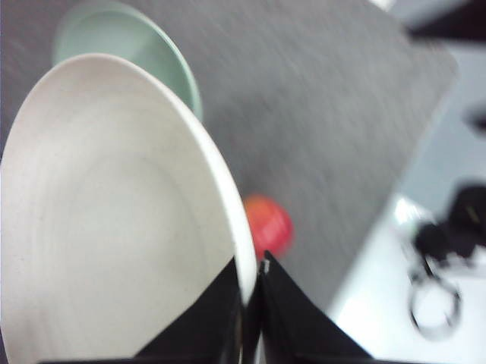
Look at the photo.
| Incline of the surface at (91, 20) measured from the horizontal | 88 deg |
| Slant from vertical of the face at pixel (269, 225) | 84 deg |
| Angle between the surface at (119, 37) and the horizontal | 78 deg |
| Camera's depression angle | 65 deg |
